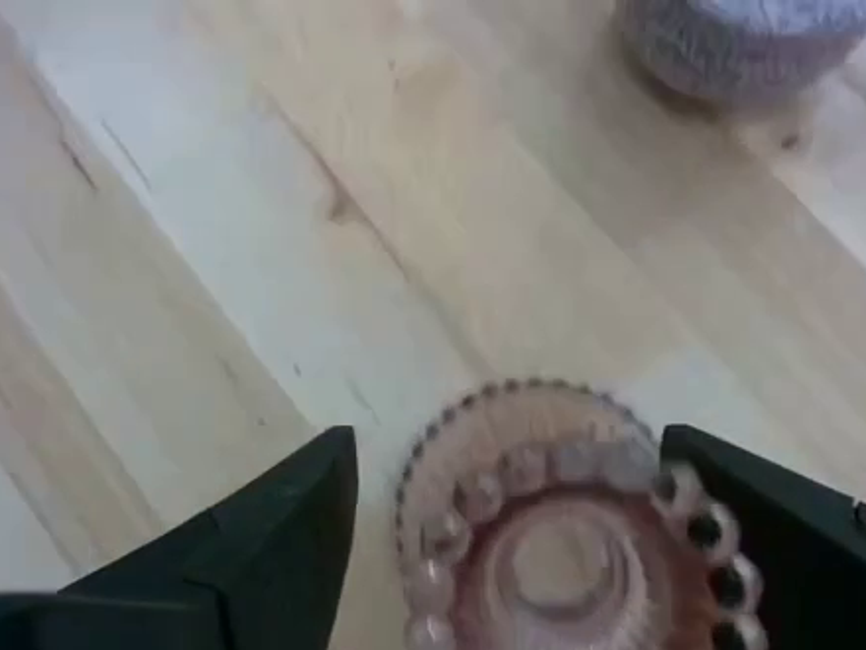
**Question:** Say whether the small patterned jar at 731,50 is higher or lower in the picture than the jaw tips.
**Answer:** higher

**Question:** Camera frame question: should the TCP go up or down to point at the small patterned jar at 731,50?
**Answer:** up

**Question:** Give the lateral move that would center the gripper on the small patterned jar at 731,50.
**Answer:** right 48 mm

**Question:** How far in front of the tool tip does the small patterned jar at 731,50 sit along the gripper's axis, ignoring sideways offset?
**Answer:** 58 mm

